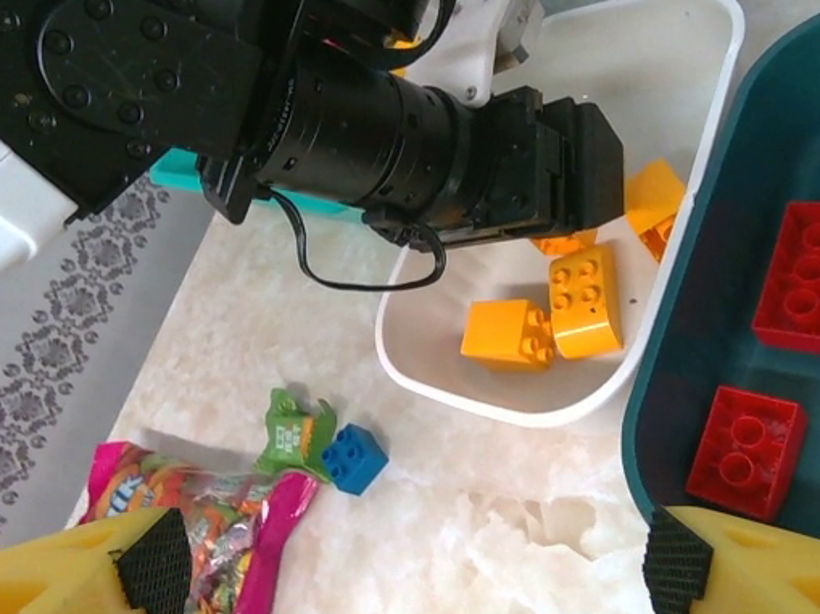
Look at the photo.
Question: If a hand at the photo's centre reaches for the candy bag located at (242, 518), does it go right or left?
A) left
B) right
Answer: A

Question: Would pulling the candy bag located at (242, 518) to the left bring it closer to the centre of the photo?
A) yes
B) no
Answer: B

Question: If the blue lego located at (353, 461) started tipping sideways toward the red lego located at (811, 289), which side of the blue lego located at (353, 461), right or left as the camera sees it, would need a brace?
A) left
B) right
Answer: B

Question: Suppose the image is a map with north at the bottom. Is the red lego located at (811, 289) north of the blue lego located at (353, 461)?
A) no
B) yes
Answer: A

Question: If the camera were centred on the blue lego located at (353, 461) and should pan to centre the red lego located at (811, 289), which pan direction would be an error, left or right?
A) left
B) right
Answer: A

